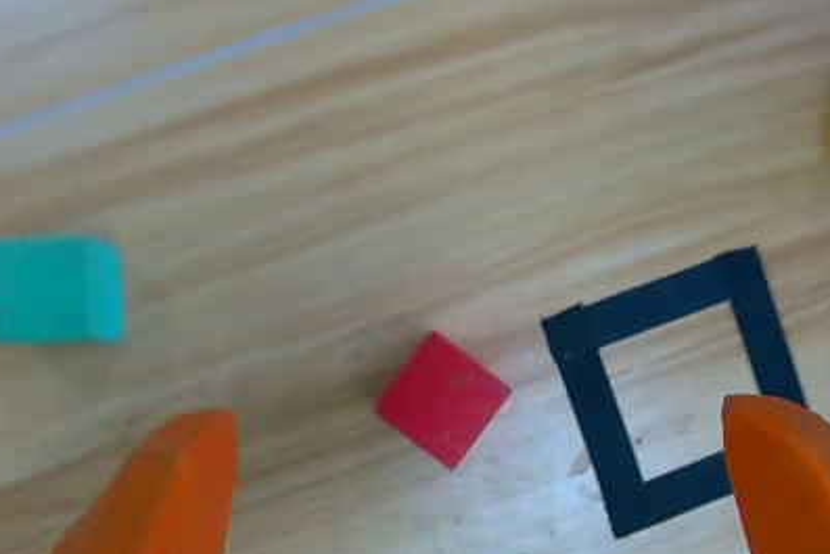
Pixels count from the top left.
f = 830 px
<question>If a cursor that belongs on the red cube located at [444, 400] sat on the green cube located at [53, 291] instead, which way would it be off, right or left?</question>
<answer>left</answer>
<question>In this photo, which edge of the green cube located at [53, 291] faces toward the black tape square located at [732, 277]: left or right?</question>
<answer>right</answer>
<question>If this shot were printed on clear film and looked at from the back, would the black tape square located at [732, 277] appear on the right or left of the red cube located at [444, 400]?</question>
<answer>left</answer>
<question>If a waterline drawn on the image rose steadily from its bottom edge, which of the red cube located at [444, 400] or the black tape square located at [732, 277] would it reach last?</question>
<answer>the black tape square</answer>
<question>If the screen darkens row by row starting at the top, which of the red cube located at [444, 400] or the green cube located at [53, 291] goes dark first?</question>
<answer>the green cube</answer>
